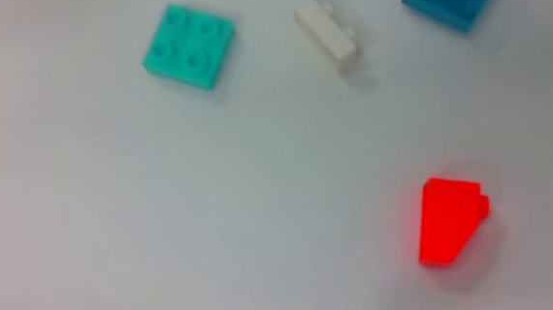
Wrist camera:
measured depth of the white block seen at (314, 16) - 25.2 cm
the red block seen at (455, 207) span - 2.9 cm
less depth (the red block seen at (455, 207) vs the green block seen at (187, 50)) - the red block
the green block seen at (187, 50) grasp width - 3.2 cm
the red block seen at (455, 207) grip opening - 1.9 cm
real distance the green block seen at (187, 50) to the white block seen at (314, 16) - 5.7 cm
